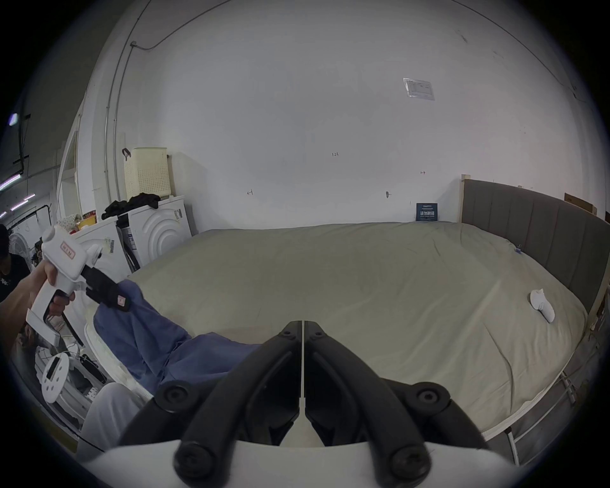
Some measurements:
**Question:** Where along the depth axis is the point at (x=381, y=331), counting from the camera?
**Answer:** 33.0 centimeters.

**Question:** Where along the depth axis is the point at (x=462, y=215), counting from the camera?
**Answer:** 95.3 centimeters.

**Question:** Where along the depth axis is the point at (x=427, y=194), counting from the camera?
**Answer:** 104.6 centimeters.

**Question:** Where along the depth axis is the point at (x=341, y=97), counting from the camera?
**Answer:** 92.6 centimeters.

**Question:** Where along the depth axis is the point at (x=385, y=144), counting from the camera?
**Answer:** 99.5 centimeters.

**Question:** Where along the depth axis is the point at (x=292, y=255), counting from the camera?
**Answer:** 74.7 centimeters.

